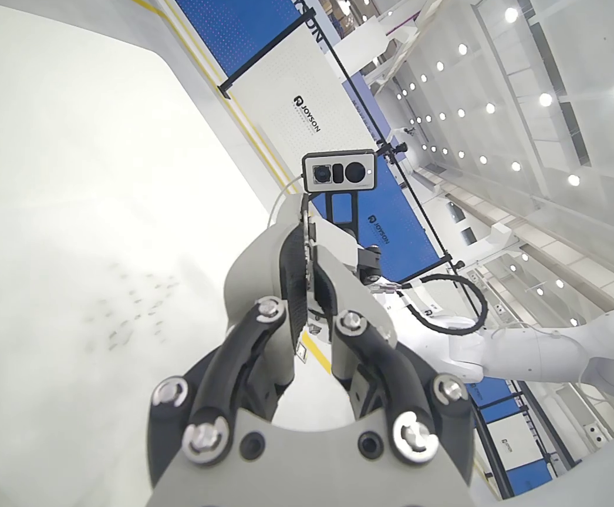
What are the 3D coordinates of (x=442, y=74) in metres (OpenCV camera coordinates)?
(3.375, -4.464, 6.660)

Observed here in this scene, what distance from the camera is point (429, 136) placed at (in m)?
7.64

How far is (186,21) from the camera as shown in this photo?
8.400ft

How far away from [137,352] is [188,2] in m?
3.42

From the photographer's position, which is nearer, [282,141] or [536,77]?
[282,141]

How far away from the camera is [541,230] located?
5.93 m

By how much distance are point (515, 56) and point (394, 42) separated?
311.1cm

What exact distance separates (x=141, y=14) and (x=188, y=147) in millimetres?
2554

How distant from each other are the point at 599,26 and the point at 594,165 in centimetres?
228.9

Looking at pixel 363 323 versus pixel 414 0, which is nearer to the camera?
pixel 363 323

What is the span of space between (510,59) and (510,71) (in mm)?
237

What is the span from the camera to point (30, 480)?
0.15 m

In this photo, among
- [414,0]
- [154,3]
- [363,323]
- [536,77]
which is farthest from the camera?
[414,0]

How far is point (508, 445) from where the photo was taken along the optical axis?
13.370ft

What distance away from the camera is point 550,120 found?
477.7 centimetres

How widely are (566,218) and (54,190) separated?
306.88 inches

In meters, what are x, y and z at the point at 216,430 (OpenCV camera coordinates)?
(-0.020, 0.039, 0.061)

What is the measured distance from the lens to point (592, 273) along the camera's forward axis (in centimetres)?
502.5

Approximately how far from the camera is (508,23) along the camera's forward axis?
4.44 m

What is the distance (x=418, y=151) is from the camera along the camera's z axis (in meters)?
7.62

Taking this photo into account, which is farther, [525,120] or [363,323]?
[525,120]

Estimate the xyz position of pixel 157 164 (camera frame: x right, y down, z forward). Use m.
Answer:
(-0.210, -0.124, 0.396)

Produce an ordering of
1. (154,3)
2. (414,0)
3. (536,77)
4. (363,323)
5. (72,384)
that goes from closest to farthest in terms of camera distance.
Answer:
(363,323) → (72,384) → (154,3) → (536,77) → (414,0)
